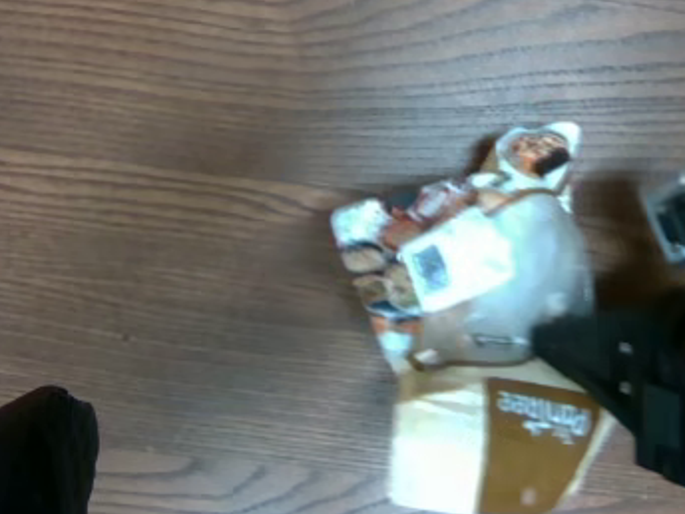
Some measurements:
Question: Give me the depth of the bag seen at x=482, y=269. Round it. Reply in plain English.
Answer: Somewhere near 33 cm.

Question: hmm, the bag seen at x=482, y=269... left of my hand or right? Reply in plain English.
Answer: I'm going with right.

